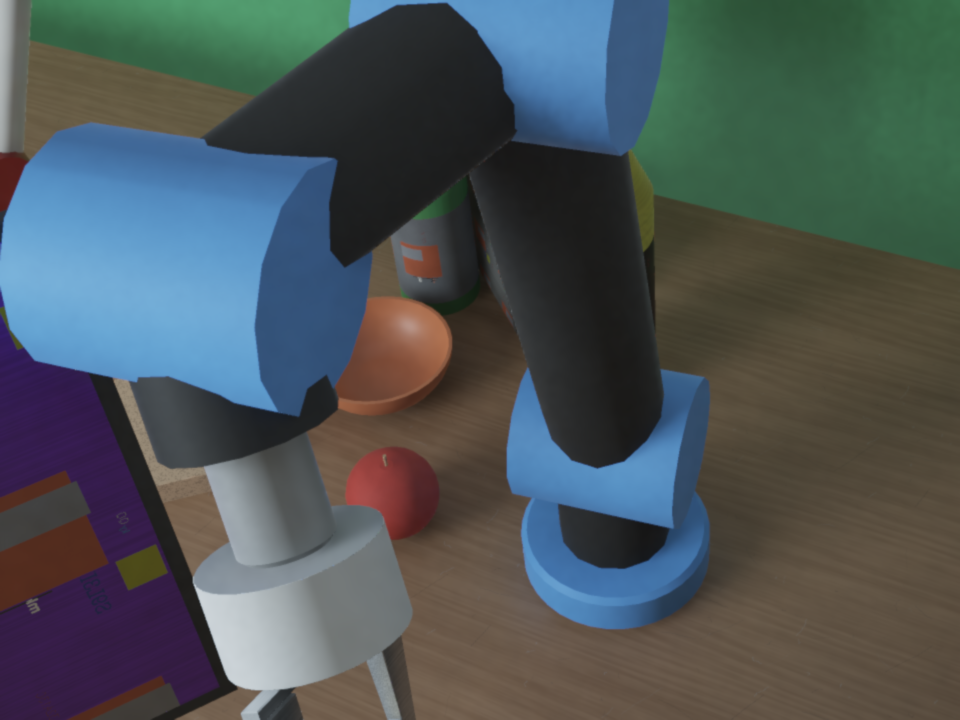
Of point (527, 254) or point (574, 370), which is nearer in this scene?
point (527, 254)

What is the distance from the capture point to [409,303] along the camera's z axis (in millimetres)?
1176

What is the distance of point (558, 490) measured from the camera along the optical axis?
35.80 inches

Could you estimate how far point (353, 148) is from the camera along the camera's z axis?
54.5cm

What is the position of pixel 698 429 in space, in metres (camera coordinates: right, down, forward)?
(0.142, 0.045, 0.925)

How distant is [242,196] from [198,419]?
8.9cm

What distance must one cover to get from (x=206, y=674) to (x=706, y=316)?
1.826 ft

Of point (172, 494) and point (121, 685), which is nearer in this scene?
point (121, 685)

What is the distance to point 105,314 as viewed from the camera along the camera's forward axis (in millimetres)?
526

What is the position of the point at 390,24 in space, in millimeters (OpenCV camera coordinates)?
(-35, -133, 564)

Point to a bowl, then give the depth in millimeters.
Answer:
[394, 357], 1181 millimeters

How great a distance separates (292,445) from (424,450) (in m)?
0.54

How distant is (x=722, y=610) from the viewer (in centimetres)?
98.1

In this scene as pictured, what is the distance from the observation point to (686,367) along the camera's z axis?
114.6 centimetres

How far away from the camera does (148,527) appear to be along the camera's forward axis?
709 mm

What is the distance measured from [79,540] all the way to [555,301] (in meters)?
0.26

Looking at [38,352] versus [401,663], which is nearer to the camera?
[38,352]

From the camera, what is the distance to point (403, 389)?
1155 millimetres
